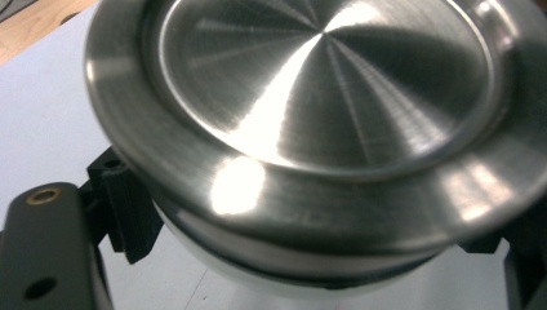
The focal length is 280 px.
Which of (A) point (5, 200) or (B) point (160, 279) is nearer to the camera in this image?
(B) point (160, 279)

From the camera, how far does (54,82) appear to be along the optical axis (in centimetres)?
28.4

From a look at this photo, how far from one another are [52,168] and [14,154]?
39 mm

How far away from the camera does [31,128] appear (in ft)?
0.833

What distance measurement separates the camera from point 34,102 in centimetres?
27.0

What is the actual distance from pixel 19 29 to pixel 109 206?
42.2 cm

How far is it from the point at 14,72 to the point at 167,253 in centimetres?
26.0

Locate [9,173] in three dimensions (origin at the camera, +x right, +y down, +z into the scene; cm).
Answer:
(-21.9, 1.5, 23.0)

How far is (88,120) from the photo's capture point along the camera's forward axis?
10.27 inches

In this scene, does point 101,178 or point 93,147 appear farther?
point 93,147

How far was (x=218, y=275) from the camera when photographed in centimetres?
19.6

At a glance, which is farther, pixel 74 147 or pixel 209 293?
pixel 74 147

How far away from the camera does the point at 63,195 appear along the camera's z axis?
7.0 cm

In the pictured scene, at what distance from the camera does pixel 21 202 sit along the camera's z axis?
0.067 metres

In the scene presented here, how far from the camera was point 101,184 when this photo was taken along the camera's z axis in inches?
3.00

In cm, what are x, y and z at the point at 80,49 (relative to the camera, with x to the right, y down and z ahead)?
(-21.6, -11.8, 31.0)

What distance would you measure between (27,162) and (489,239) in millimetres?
312
